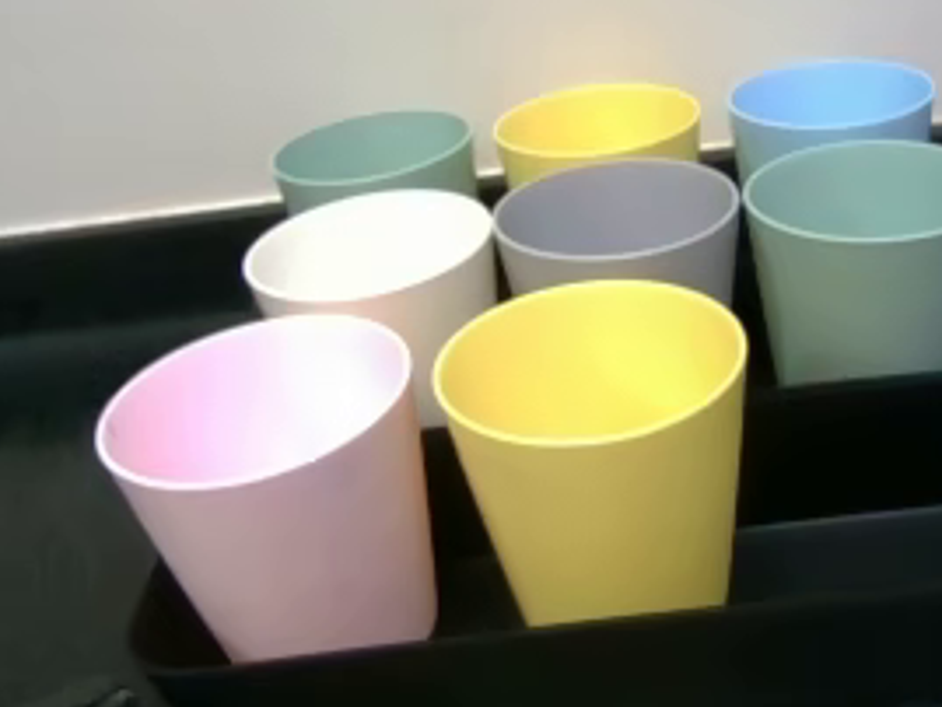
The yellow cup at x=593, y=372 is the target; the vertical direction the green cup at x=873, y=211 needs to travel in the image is down.
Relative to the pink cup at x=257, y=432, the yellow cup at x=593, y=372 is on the right in the image.
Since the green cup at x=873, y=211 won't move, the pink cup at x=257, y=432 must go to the right in the image to meet it.
